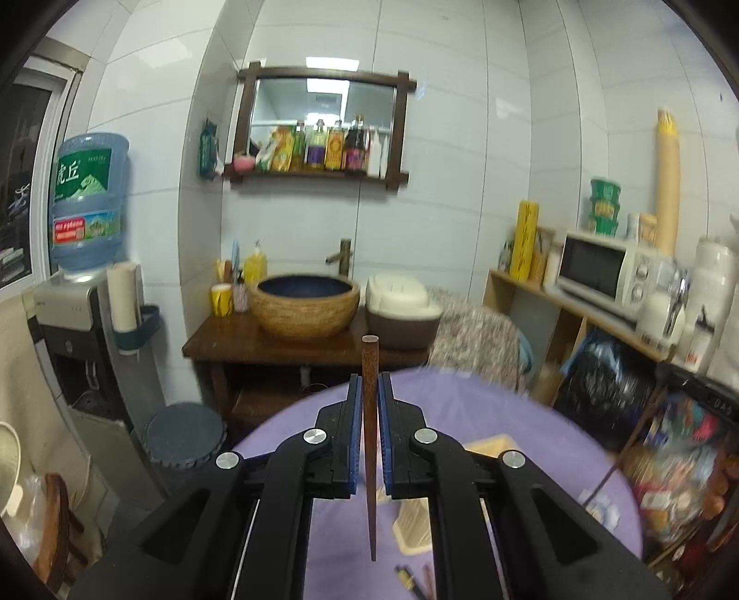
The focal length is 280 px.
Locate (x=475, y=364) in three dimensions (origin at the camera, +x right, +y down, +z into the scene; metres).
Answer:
(0.351, 0.183, 0.890)

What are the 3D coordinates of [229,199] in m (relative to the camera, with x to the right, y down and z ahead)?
(-0.597, -0.467, 1.034)

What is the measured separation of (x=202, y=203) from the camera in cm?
82.8

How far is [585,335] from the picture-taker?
777 mm

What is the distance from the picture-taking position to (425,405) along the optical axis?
599 mm

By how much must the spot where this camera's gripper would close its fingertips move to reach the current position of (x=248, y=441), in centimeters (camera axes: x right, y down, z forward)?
(-22.5, 20.9, 31.9)

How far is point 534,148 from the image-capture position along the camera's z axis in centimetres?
115.0

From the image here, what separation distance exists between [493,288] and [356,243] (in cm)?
74.1

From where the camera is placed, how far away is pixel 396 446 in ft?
0.232

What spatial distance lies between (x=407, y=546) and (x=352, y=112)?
1.379 meters

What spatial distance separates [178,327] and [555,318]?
4.966ft

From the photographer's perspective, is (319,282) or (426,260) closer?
(319,282)

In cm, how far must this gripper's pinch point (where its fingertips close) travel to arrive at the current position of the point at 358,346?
75.2

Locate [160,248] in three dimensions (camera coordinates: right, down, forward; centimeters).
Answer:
(-64.5, -18.8, 68.2)

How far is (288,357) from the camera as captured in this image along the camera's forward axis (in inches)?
31.57

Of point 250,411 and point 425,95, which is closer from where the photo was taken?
point 250,411

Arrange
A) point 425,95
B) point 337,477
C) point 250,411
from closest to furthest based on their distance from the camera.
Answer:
1. point 337,477
2. point 250,411
3. point 425,95

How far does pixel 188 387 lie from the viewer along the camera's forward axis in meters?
0.847

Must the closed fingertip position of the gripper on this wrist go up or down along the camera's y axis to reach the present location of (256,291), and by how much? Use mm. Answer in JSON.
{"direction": "up", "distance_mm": 94}

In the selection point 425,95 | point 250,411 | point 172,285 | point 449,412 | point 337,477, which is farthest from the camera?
point 425,95

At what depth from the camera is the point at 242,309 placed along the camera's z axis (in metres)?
1.048

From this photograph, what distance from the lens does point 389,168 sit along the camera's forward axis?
1.084 m

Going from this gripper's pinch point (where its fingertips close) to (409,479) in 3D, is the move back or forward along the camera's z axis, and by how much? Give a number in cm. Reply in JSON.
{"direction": "back", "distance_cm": 7.1}

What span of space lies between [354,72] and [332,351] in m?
1.133

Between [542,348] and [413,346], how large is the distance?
76.4cm

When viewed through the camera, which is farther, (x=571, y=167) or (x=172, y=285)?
(x=571, y=167)

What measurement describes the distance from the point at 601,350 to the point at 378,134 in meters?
1.195
